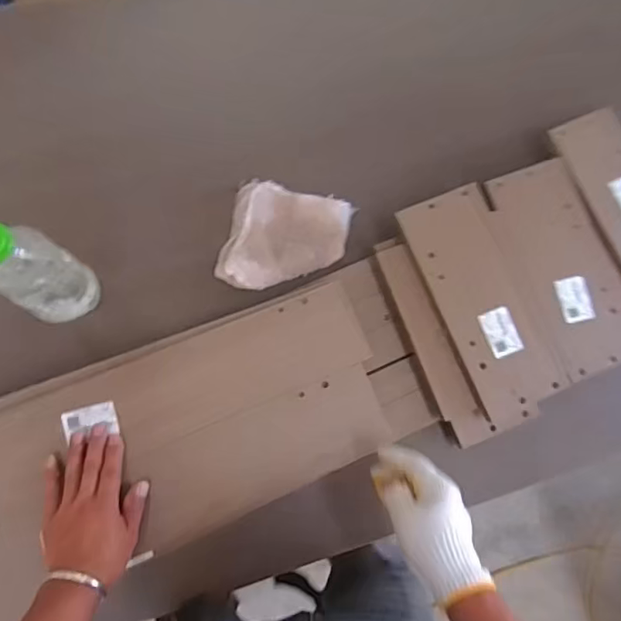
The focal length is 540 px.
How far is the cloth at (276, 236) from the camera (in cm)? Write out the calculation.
Edge pixels: (230, 227), (344, 256)
Real size ≈ 16.0 cm
Size in the image = √((344 − 230)² + (256 − 227)²) = 118 px
Distance from the camera = focal length × real size / size in the image = 540 × 16.0 / 118 = 73.2 cm
